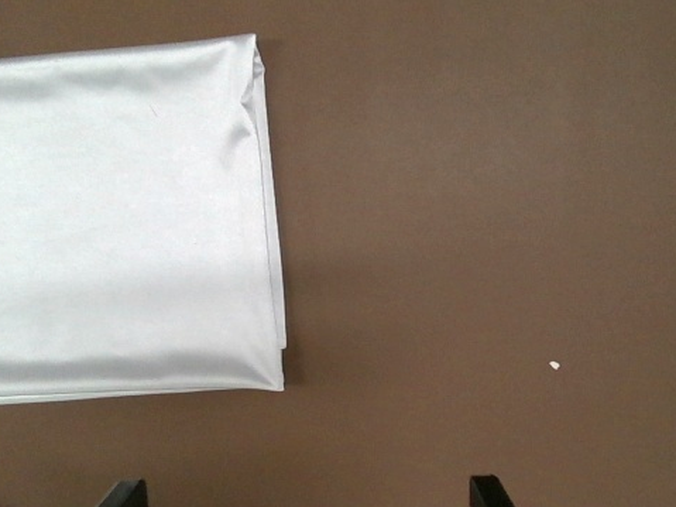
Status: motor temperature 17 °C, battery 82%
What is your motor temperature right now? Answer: 17 °C
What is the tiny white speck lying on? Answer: A plain brown surface
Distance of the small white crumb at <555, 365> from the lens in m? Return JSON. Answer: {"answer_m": 0.550}
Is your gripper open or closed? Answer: Your gripper is open.
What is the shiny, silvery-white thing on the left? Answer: It is a folded piece of cloth.
